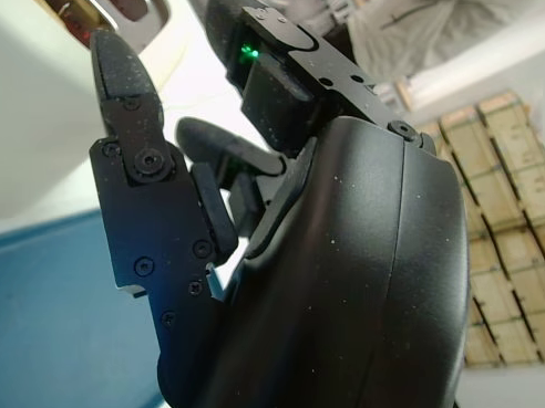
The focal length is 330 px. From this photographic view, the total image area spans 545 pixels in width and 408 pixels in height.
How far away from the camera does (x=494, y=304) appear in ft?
8.682

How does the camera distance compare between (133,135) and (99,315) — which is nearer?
(133,135)

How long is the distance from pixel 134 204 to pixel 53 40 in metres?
0.086

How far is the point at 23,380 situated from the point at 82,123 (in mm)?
168

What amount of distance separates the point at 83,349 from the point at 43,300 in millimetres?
45

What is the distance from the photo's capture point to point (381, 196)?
70mm

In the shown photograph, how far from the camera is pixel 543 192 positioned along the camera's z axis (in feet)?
7.612

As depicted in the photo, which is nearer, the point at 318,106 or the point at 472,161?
the point at 318,106

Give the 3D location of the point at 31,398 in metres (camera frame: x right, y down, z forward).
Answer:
(-0.147, 0.120, 0.189)

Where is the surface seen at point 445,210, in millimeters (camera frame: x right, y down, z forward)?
(36, 1, 76)

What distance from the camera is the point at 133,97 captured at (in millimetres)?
83

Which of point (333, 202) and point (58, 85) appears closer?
point (333, 202)

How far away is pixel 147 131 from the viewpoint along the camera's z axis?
0.262 feet

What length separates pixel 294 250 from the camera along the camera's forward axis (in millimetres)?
62

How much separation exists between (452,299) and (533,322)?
315.3 cm

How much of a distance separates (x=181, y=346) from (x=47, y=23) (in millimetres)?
122

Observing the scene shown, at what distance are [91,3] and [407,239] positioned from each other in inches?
6.82

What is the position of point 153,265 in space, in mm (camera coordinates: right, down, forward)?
(-26, 13, 70)

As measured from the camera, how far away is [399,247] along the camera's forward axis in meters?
0.066

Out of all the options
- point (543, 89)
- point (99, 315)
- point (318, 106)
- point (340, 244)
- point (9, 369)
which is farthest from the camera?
point (543, 89)

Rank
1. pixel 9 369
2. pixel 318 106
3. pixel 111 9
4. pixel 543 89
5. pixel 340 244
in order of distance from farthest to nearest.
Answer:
pixel 543 89, pixel 9 369, pixel 111 9, pixel 318 106, pixel 340 244

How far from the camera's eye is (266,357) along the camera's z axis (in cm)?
5.5

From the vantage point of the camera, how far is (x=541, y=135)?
7.562ft
